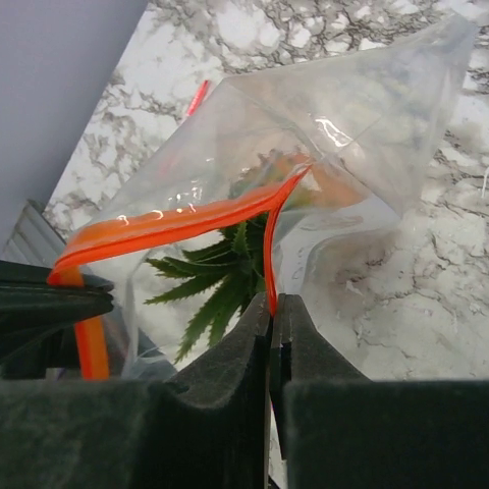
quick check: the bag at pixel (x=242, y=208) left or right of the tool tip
left
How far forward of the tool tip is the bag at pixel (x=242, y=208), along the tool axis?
approximately 3.0 cm
